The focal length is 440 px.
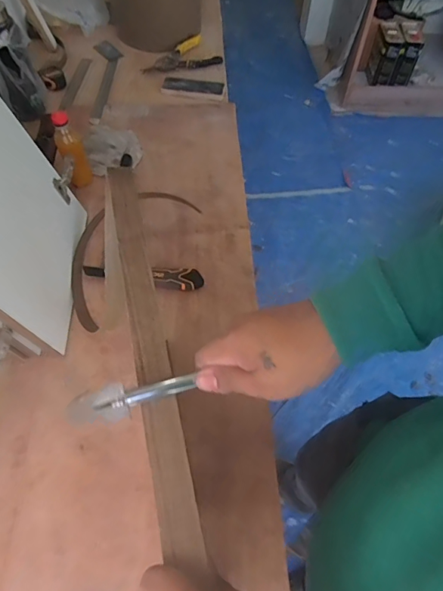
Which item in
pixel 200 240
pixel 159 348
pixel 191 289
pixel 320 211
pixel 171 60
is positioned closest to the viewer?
pixel 159 348

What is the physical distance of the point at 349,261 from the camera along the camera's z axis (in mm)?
1680

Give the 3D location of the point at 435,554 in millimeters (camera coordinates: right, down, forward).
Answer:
(107, 130, 220)

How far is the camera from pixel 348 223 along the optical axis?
1794mm

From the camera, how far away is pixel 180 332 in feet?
2.738

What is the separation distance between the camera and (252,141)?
2.008m

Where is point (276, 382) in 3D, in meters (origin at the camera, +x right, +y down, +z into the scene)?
(0.040, 0.064, 0.322)

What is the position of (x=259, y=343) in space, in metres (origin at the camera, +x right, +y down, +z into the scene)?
(0.029, 0.036, 0.330)

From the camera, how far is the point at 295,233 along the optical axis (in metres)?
1.768

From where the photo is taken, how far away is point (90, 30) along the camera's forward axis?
137.7cm

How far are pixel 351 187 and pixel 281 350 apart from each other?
1739 millimetres

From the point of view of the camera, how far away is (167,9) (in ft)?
4.299

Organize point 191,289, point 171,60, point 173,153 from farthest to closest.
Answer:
point 171,60, point 173,153, point 191,289

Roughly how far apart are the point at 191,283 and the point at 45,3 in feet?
3.454

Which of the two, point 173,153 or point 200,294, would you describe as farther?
point 173,153

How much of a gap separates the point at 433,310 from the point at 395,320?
1.09 inches

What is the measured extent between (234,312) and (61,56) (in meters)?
1.055

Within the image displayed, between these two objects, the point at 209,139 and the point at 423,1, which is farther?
the point at 423,1

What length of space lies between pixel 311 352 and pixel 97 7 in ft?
4.877

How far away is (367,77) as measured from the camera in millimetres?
2112

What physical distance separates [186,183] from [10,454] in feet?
2.156

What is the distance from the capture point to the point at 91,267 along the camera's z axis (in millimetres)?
878

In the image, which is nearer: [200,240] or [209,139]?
[200,240]
